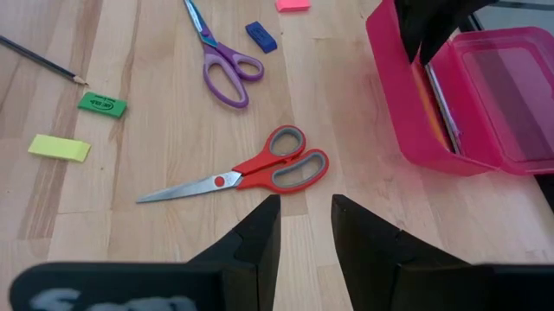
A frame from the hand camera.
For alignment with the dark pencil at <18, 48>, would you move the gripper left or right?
Left, no doubt.
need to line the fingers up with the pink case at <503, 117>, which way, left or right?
I'm going with right.
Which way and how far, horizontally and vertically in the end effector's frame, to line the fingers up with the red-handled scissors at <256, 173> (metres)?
Move 0.033 m to the left and 0.060 m down.
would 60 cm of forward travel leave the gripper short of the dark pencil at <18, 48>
no
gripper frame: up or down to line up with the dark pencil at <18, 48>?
In the gripper's own frame, pointing straight at the dark pencil at <18, 48> requires the gripper to move up.
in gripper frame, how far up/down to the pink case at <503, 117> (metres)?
The up/down move of the end effector in its own frame that lines it up with the pink case at <503, 117> is 0.024 m down.
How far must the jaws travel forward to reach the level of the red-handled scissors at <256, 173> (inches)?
Something like 6.6 in.
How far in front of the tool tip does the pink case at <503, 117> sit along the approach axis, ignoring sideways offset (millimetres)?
Something like 273 mm.
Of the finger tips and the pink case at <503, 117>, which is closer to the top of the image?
The pink case at <503, 117> is closer to the top edge than the finger tips.
